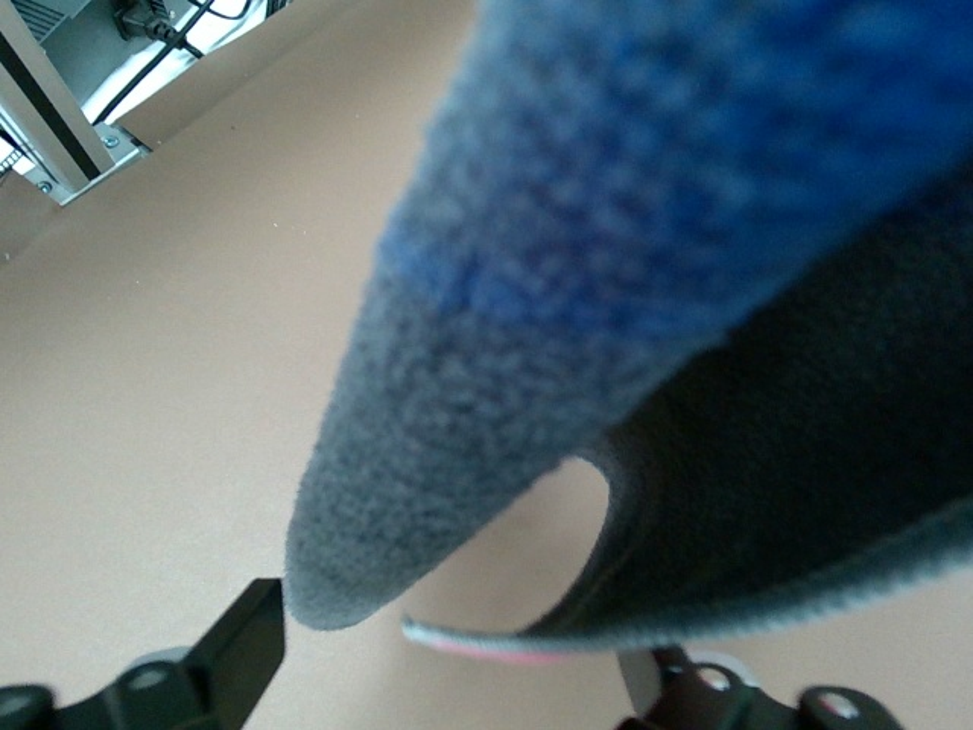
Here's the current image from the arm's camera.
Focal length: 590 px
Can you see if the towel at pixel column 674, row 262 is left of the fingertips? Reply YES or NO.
NO.
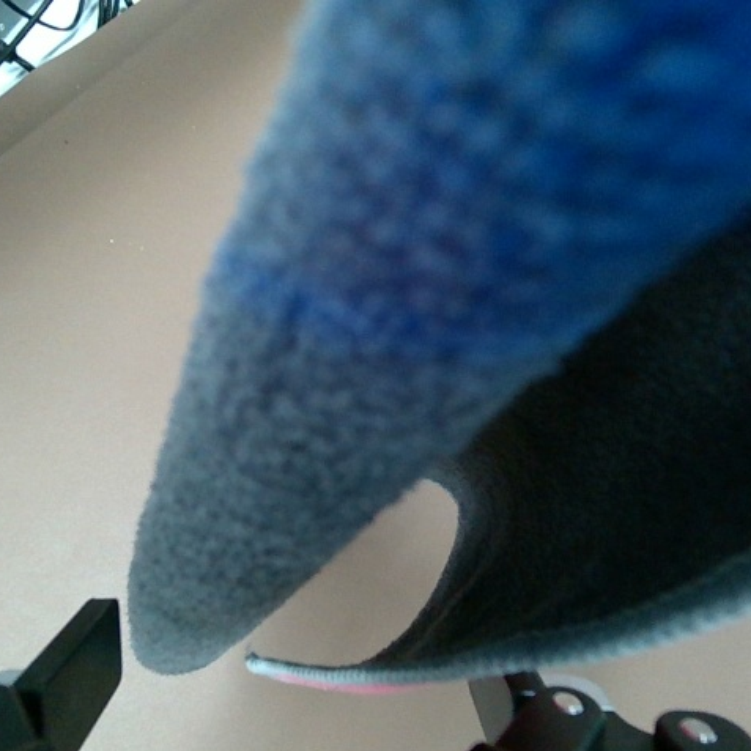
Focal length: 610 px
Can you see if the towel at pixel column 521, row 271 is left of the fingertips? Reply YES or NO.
NO.
